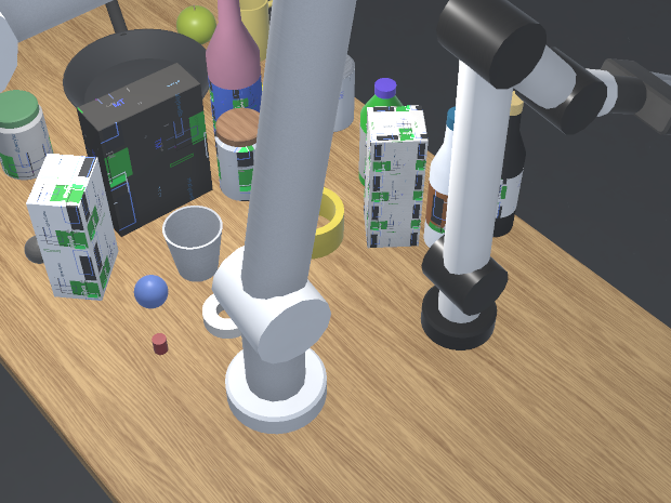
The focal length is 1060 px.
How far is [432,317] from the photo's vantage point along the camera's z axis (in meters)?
1.363

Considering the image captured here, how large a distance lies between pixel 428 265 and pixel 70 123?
26.38 inches

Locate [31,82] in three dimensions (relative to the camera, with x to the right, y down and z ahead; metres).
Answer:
(-0.498, -0.277, 1.731)

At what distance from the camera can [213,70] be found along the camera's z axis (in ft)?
4.838

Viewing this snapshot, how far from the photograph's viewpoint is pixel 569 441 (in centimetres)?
128.0

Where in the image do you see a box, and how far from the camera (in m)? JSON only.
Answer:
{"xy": [74, 226], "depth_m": 1.316}

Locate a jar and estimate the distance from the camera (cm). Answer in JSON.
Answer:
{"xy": [236, 151], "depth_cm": 147.0}

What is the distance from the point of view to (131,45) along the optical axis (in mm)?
1759

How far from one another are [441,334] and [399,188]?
0.203 meters

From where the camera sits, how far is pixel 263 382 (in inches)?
49.21

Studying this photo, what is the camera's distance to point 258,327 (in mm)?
1134

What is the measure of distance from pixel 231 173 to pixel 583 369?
1.825 feet

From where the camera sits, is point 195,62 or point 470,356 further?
point 195,62

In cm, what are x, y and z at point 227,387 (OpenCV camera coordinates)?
(-13.1, 16.6, 129.1)

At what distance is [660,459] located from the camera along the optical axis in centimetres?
126.5

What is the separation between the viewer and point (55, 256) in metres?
1.364

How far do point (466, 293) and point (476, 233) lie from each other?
0.088 metres

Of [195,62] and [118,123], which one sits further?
[195,62]
